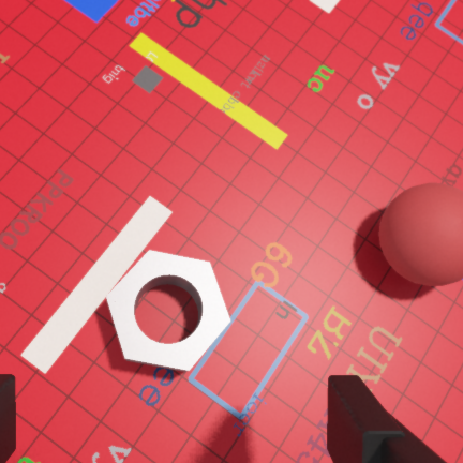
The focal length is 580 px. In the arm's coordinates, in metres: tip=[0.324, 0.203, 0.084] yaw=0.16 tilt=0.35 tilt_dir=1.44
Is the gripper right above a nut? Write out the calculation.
Nut: pixel (182, 278)
Where the gripper would land: (165, 405)
Offset right in the picture ≈ 0.004 m
Offset up in the picture ≈ 0.044 m
Picture right, in the arm's axes = (cos(yaw), sin(yaw)) = (cos(0.16), sin(0.16)) = (0.987, 0.159)
Picture up, in the arm's axes = (-sin(yaw), cos(yaw)) = (-0.159, 0.987)
Move = offset right × picture right + offset up × picture up = 0.004 × (0.987, 0.159) + 0.044 × (-0.159, 0.987) = (-0.003, 0.044) m
Goal = tip + move = (0.324, 0.203) + (-0.003, 0.044) = (0.321, 0.247) m
Length of the move = √((-0.003)² + 0.044²) = 0.044 m
Lined up (within 0.02 m)? 0.044 ≥ 0.02, so no
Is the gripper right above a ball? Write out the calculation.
Ball: pixel (434, 234)
Where the gripper would land: (165, 405)
Offset right in the picture ≈ 0.092 m
Offset up in the picture ≈ 0.059 m
Picture right, in the arm's axes = (cos(yaw), sin(yaw)) = (cos(0.16), sin(0.16)) = (0.987, 0.159)
Picture up, in the arm's axes = (-sin(yaw), cos(yaw)) = (-0.159, 0.987)
Move = offset right × picture right + offset up × picture up = 0.092 × (0.987, 0.159) + 0.059 × (-0.159, 0.987) = (0.081, 0.073) m
Goal = tip + move = (0.324, 0.203) + (0.081, 0.073) = (0.405, 0.276) m
Length of the move = √(0.081² + 0.073²) = 0.109 m
Lined up (within 0.02 m)? 0.109 ≥ 0.02, so no
